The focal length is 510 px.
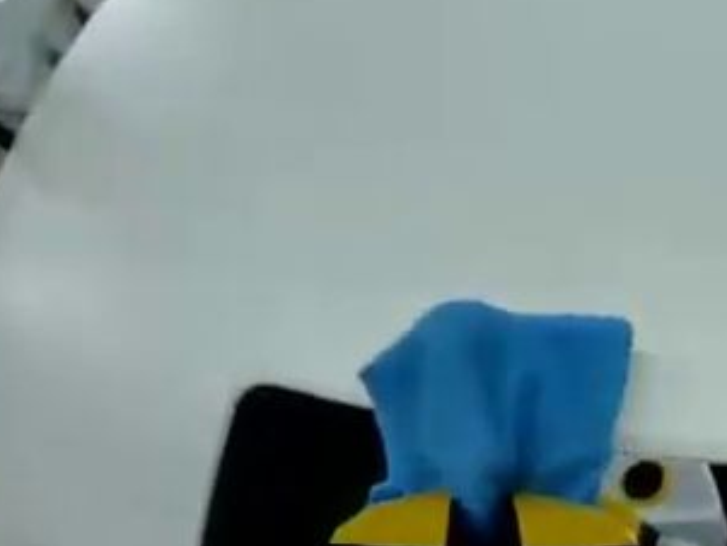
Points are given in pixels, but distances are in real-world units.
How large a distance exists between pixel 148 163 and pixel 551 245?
0.264 m

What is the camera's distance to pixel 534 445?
103mm

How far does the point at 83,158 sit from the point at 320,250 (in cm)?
30.7

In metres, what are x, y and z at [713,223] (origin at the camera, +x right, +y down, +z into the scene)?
(0.106, -0.015, 0.128)

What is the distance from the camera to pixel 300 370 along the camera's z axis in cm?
18.3

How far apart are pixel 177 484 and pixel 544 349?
16.4cm

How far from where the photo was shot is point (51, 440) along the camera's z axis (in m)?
0.258

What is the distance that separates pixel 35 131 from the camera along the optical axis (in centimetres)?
54.0

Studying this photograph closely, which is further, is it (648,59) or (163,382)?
(163,382)

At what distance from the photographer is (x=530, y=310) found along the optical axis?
148 millimetres

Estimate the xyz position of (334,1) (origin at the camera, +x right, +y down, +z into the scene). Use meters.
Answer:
(-0.024, -0.166, 0.282)

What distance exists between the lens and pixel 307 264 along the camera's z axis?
201 millimetres

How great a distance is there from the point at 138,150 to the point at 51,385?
6.55 inches

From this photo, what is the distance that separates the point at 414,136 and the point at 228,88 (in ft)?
0.508

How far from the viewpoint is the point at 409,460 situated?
0.113 meters

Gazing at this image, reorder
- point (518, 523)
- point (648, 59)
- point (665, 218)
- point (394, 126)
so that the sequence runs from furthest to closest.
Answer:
point (394, 126), point (648, 59), point (665, 218), point (518, 523)

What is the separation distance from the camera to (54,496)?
0.240 metres

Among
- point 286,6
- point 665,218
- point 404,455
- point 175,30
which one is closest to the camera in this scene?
point 404,455

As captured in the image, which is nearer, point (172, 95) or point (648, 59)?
point (648, 59)

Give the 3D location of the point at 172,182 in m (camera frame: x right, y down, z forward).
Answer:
(-0.114, -0.052, 0.282)

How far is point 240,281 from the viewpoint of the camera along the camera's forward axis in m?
0.217

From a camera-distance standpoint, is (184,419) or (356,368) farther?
(184,419)

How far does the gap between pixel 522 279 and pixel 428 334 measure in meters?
0.049
